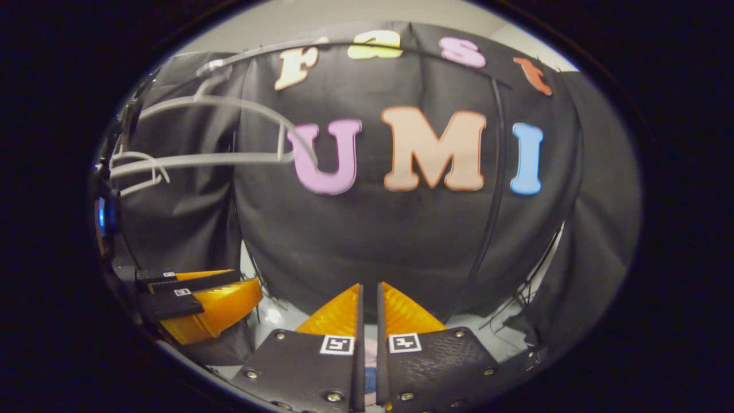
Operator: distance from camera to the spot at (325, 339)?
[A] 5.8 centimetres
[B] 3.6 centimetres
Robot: A
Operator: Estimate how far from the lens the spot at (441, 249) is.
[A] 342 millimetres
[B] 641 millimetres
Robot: B
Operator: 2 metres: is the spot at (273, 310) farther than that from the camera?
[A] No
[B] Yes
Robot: A
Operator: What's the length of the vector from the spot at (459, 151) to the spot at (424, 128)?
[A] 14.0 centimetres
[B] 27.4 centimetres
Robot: A
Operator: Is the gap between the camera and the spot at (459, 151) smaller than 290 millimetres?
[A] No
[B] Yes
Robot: A
